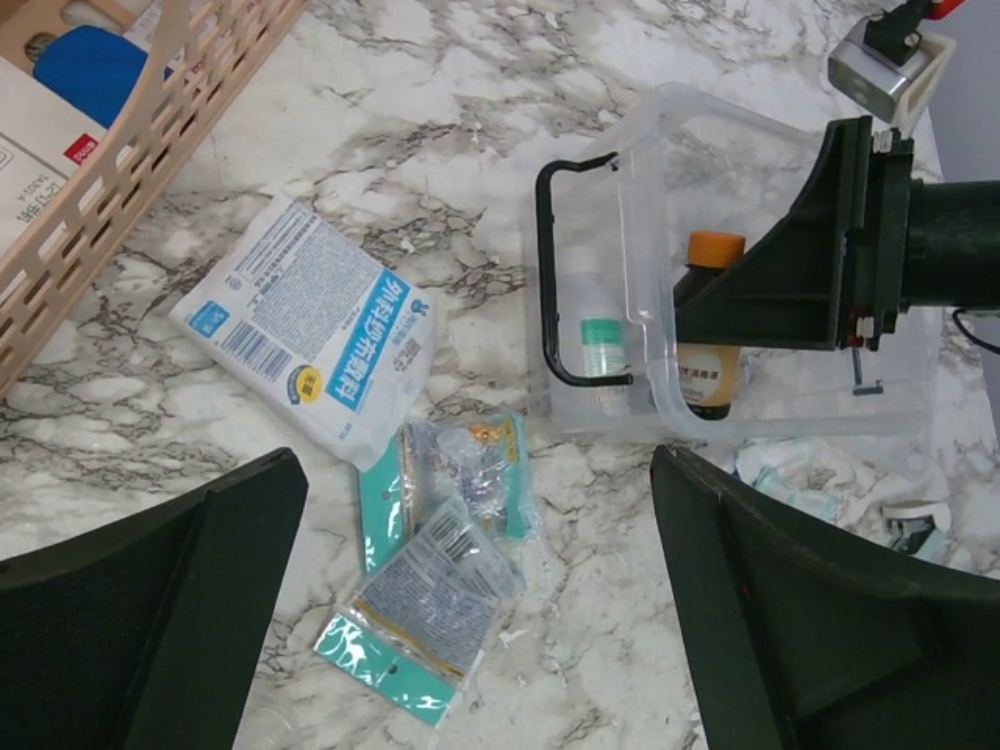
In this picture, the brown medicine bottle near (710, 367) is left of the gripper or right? right
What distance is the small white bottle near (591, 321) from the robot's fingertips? 20.2 cm
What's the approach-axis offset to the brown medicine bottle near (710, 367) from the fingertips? 13.3 cm
